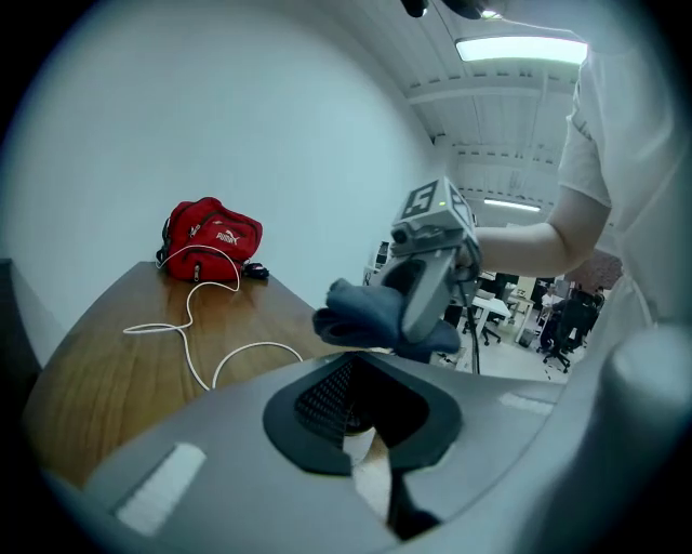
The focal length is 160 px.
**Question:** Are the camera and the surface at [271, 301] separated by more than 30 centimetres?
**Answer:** Yes

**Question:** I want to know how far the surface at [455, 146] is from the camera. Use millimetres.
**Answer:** Around 2055 millimetres

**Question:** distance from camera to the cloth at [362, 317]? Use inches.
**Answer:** Around 4.1 inches

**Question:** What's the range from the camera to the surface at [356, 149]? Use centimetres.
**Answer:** Around 106.1 centimetres

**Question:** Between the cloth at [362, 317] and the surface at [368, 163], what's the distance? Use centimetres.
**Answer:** Around 143.7 centimetres

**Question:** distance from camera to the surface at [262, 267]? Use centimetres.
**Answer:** Around 63.3 centimetres

